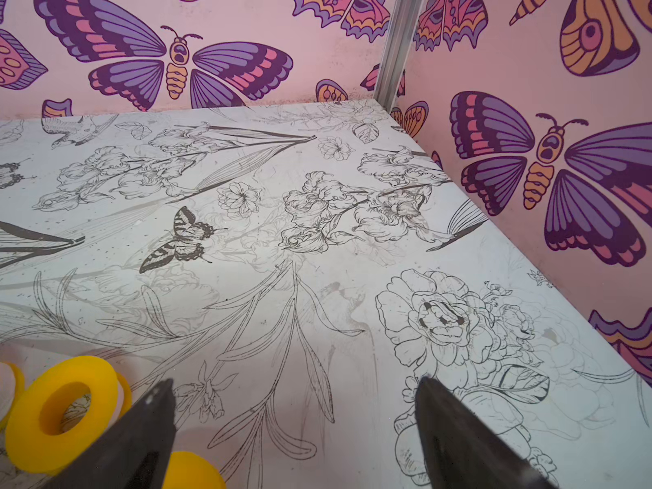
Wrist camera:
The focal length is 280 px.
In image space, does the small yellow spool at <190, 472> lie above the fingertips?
No.
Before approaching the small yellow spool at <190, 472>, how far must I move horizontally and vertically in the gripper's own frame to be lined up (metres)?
It's 0.059 metres left and 0.086 metres down.
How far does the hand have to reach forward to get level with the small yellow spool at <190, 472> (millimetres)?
Approximately 18 millimetres.
